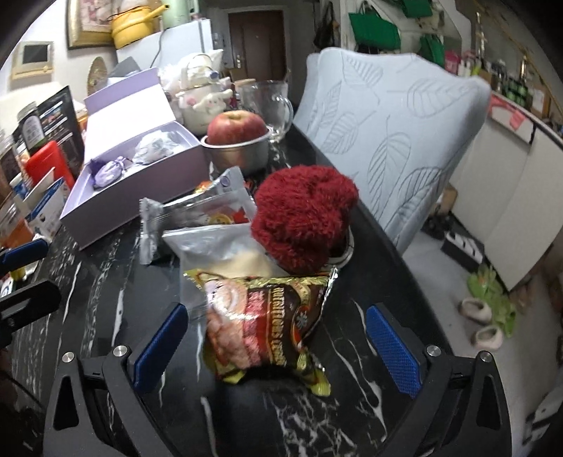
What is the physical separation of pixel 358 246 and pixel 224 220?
125 millimetres

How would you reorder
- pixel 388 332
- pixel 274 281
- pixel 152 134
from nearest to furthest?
pixel 388 332 → pixel 274 281 → pixel 152 134

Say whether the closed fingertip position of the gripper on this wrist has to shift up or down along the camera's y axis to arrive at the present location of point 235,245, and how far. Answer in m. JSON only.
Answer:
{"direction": "up", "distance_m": 0.032}

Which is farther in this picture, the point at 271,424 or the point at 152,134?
the point at 152,134

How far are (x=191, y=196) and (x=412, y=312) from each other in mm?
210

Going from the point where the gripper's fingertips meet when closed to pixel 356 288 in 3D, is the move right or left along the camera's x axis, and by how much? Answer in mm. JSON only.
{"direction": "right", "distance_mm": 62}

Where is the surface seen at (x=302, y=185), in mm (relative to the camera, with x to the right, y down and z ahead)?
(17, -36, 138)

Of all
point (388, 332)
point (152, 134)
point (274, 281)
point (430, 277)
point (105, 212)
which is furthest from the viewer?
point (430, 277)

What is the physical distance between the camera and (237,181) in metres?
0.207

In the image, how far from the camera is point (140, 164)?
13.92 inches

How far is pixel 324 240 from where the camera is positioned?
12.3 centimetres

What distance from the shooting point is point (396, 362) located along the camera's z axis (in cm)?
7.0

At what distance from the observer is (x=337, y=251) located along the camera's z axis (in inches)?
6.93

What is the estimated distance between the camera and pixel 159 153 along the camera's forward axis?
0.327 m

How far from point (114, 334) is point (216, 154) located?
228 mm

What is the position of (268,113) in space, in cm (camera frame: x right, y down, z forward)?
(-1.4, -20.8, 31.3)

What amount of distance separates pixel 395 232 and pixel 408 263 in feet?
2.978

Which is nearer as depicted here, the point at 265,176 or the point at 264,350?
the point at 264,350

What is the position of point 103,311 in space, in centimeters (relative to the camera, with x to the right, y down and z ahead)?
(-16.7, 7.0, 15.1)

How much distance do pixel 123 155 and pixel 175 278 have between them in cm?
34.9

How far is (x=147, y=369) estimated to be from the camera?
0.203 ft

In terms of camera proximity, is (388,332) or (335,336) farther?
(335,336)

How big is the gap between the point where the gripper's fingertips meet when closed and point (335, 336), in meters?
0.051

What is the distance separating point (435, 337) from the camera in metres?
0.124

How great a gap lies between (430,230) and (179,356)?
146.0cm

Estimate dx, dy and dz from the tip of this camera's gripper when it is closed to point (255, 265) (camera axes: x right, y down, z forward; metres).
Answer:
(-0.018, -0.017, 0.038)

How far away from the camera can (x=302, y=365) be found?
0.315 feet
